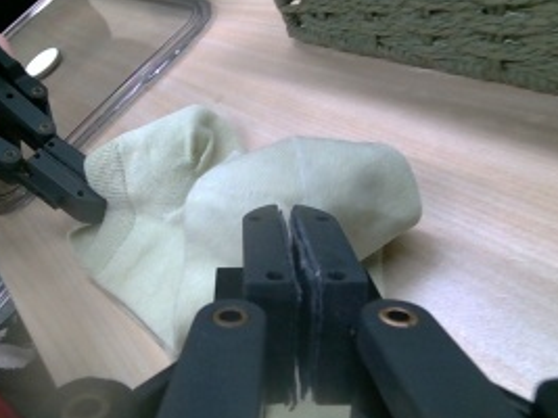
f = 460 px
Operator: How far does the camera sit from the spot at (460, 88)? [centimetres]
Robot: 18.4 centimetres
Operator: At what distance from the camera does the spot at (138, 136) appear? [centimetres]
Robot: 20.2 centimetres
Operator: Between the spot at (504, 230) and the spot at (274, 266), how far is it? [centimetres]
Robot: 9.8 centimetres
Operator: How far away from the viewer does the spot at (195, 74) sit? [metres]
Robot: 0.273 metres
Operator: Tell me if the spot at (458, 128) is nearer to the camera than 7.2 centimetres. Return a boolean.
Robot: False
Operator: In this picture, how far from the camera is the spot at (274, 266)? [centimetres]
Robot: 7.8 centimetres
